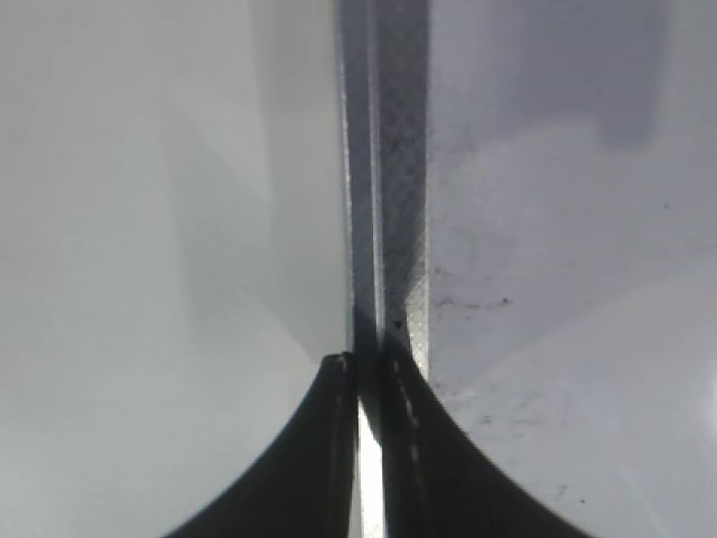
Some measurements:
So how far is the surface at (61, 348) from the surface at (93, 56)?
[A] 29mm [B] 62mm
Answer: [B] 62mm
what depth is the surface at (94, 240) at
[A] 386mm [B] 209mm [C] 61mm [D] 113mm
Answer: [D] 113mm
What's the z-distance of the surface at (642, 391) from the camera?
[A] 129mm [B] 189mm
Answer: [A] 129mm
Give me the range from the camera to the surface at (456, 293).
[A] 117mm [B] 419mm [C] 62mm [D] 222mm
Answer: [A] 117mm
